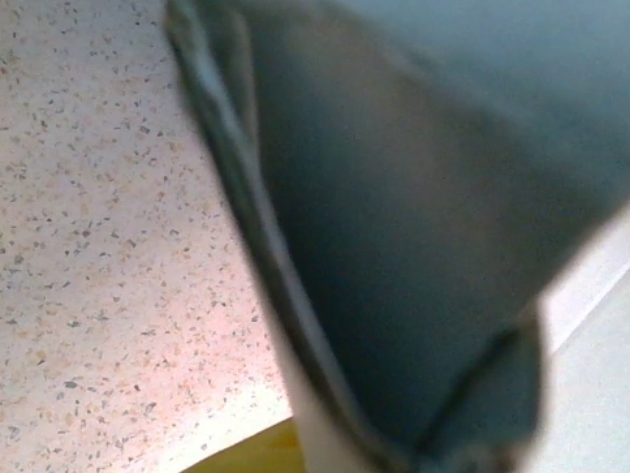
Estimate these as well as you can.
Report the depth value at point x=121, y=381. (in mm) about 234 mm
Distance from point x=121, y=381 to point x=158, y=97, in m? about 0.140 m
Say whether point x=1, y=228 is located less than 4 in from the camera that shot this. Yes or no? no
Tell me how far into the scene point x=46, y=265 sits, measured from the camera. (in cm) about 22.0 cm
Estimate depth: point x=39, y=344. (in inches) about 8.5 in
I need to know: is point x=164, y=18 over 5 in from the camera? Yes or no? yes
